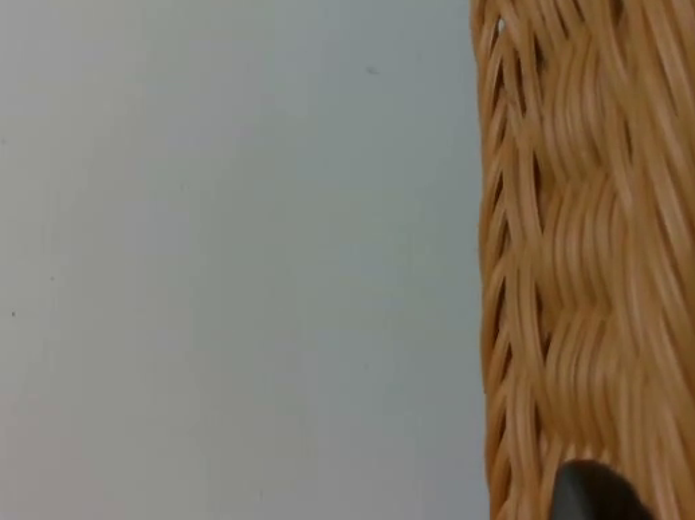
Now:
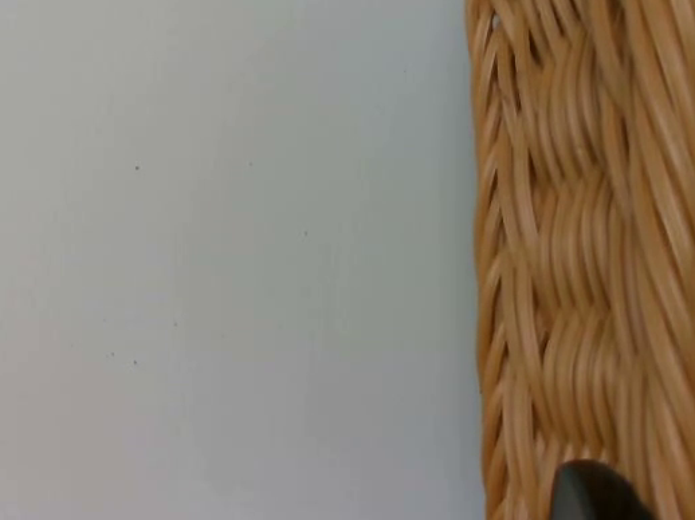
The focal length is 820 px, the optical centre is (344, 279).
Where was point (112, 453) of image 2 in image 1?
[19, 420]
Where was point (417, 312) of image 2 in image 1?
[335, 277]
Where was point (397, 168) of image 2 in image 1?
[305, 144]
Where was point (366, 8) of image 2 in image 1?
[263, 1]
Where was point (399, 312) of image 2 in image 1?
[314, 278]
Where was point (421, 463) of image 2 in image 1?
[348, 420]
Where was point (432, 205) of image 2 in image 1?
[345, 176]
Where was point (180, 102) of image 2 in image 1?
[75, 100]
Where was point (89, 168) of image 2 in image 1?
out of view
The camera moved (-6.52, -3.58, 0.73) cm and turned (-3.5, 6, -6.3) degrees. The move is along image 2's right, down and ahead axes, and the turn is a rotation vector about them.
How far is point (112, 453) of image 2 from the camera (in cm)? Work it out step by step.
Match in image 1: (19, 420)
Lens distortion: small
Corrected for the turn = (19, 420) rotated by (3.5, -6, 6.3) degrees = (-94, 332)
Disparity in x = -94 - 112 = -206 px
Pixels from centre = -94 - 344 = -438 px
Depth = (focal length · move right - pixels from centre · move ahead) / disparity = (820 · (-6.52) - (-438) · 0.73) / (-206) = (-5346.4 - (-319.74)) / (-206) = -5026.66 / (-206) = 24.4 cm
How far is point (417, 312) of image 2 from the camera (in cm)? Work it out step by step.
Match in image 1: (335, 277)
Lens distortion: small
Corrected for the turn = (335, 277) rotated by (3.5, -6, 6.3) degrees = (252, 221)
Disparity in x = 252 - 417 = -165 px
Pixels from centre = 252 - 344 = -92 px
Depth = (focal length · move right - pixels from centre · move ahead) / disparity = (820 · (-6.52) - (-92) · 0.73) / (-165) = (-5346.4 - (-67.16)) / (-165) = -5279.24 / (-165) = 32.0 cm
